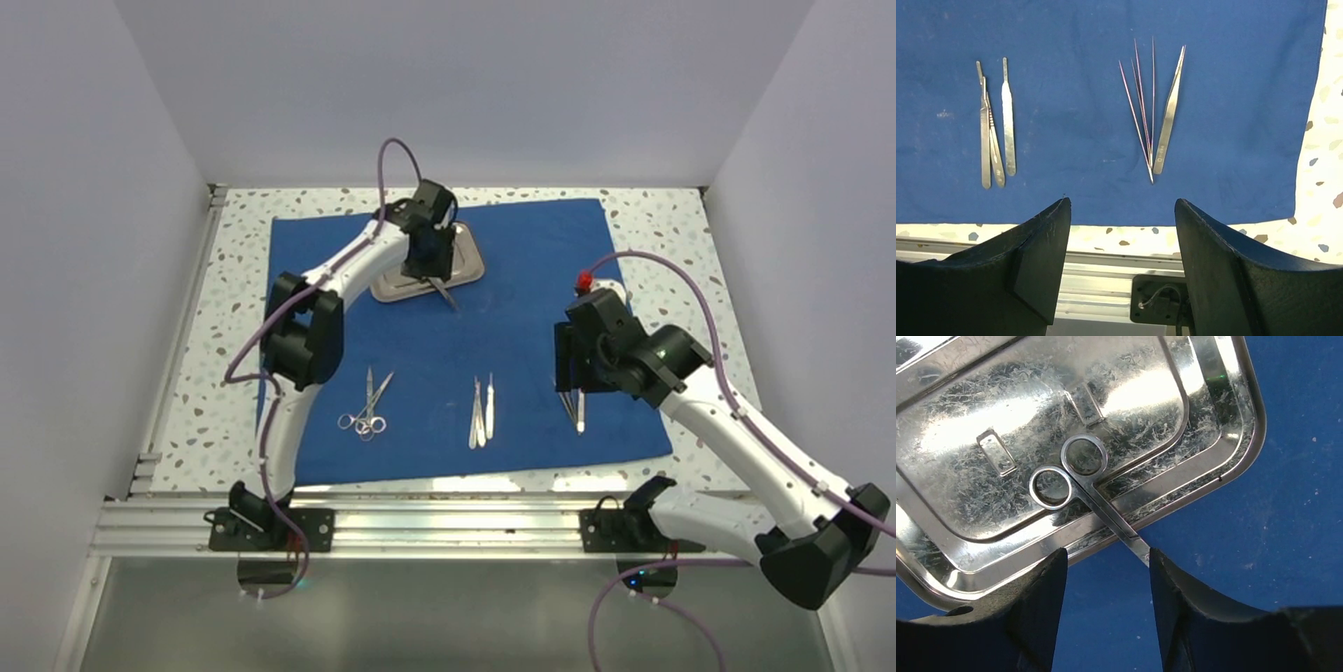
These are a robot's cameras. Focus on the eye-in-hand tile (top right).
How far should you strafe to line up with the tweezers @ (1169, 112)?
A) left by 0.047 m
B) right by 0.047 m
B
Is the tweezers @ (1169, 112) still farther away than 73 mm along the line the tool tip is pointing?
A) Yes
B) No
A
